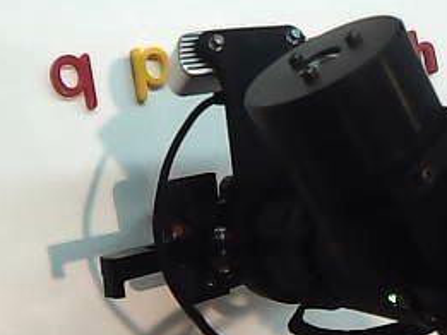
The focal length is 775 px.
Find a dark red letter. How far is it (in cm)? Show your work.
Position in the image: (74, 77)
Endpoints: (53, 87), (93, 79)
Size in pixels = √((93 − 53)² + (87 − 79)²) = 41 px
Real size ≈ 2.3 cm
Depth = focal length × real size / size in pixels = 775 × 2.3 / 41 = 43.5 cm
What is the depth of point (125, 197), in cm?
44.2
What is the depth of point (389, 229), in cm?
25.9
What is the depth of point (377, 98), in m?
0.244
